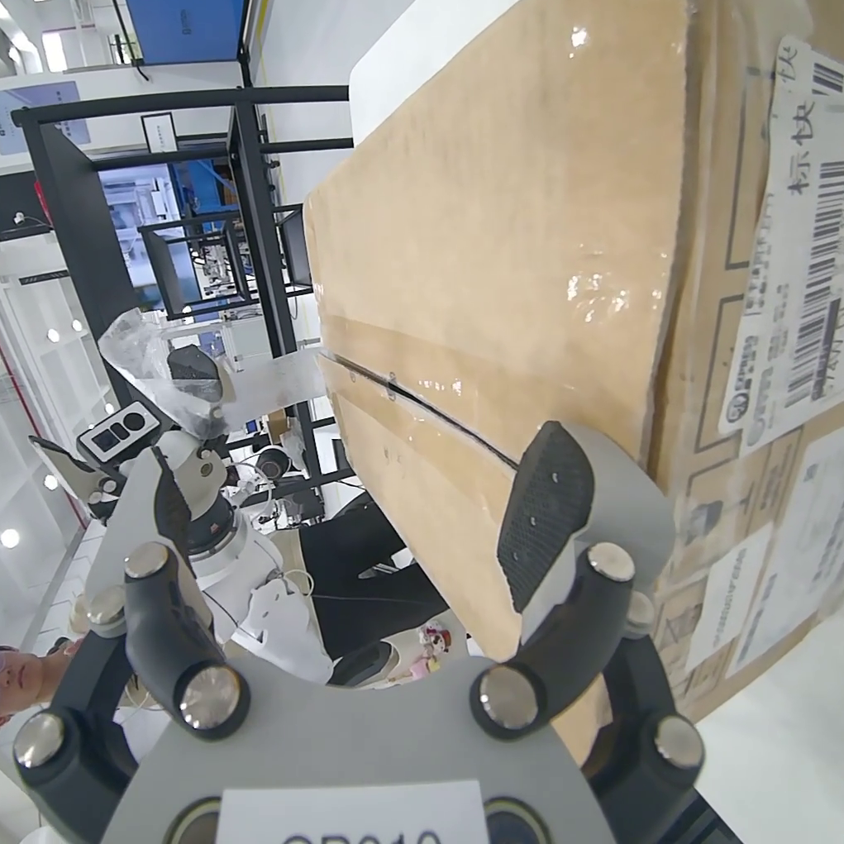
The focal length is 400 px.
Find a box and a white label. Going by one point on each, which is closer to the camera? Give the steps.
Box: pixel (569, 212), depth ≈ 8.4 cm
White label: pixel (426, 812), depth ≈ 4.5 cm
Comparison: 4.5 < 8.4
Answer: white label
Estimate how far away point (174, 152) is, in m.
0.897
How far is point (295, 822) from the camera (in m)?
0.045
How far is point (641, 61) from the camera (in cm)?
6.4
